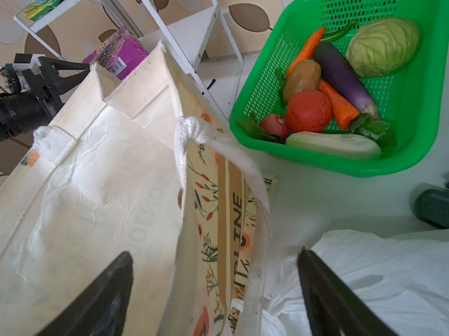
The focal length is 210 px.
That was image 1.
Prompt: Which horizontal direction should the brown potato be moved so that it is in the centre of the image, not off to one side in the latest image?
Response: Left

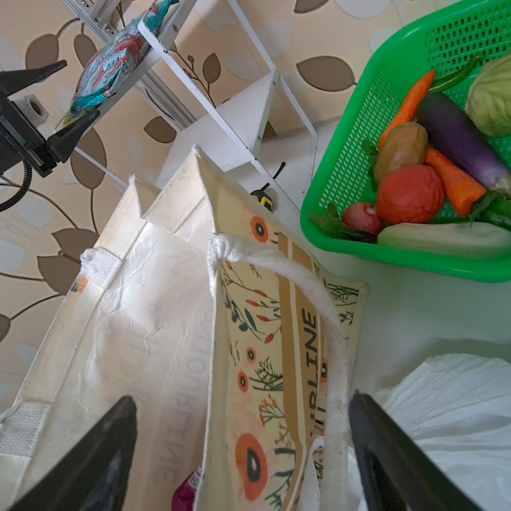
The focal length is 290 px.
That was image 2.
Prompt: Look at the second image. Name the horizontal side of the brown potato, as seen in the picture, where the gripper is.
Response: Left

